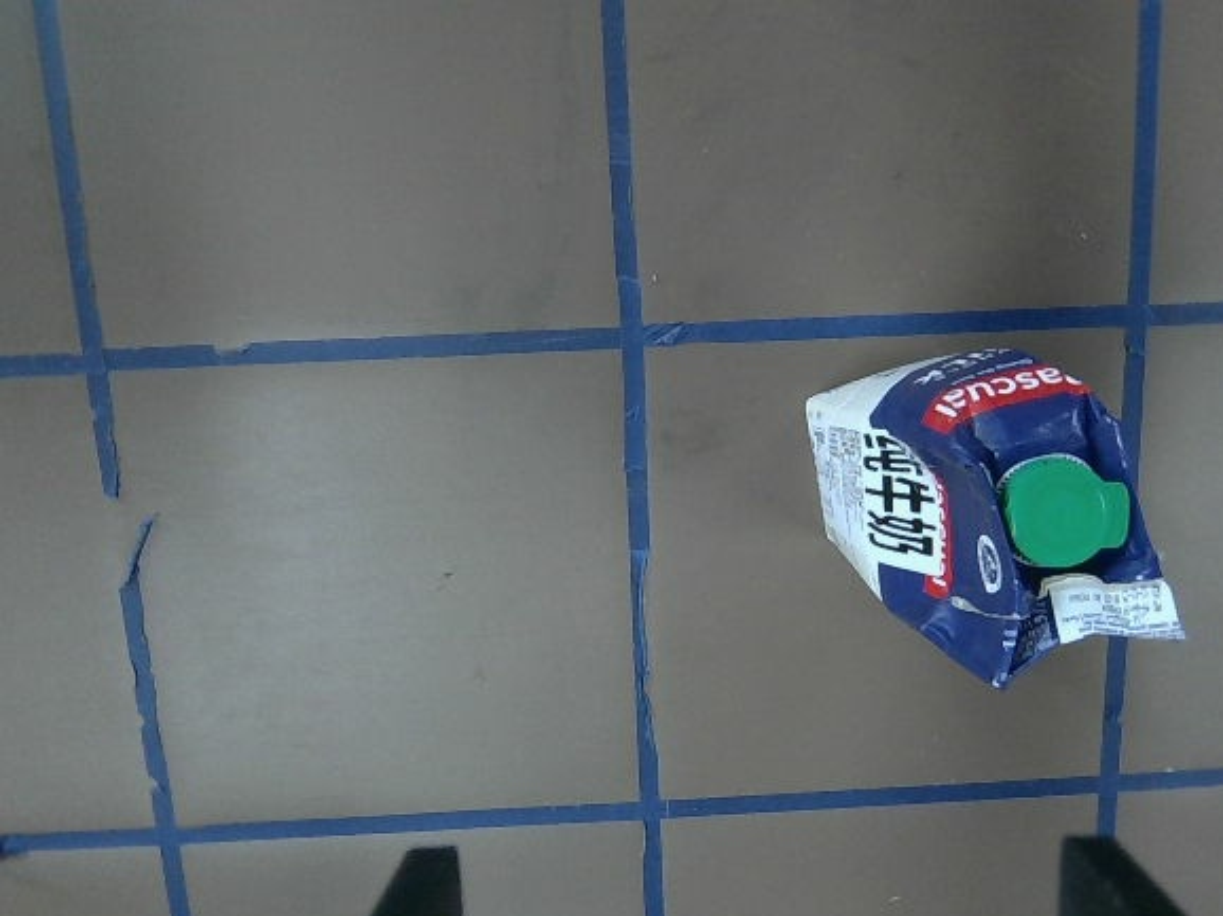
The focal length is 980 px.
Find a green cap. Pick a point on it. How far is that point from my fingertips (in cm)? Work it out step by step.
Where the fingertips would meet: at (753, 862), depth ≈ 16.0 cm
Green cap: at (1065, 517), depth ≈ 27.9 cm
Forward = object depth - fingertip depth = 27.9 - 16.0 = 11.9 cm
Right of the fingertips ≈ 9.7 cm
Down from the fingertips ≈ -5.5 cm
Straight-line distance = sqrt(forward^2 + right^2 + down^2) = sqrt(11.9^2 + 9.7^2 + (-5.5)^2) = 16.3 cm
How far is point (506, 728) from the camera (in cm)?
48.8
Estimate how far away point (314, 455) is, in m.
0.457
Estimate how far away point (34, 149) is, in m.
0.425
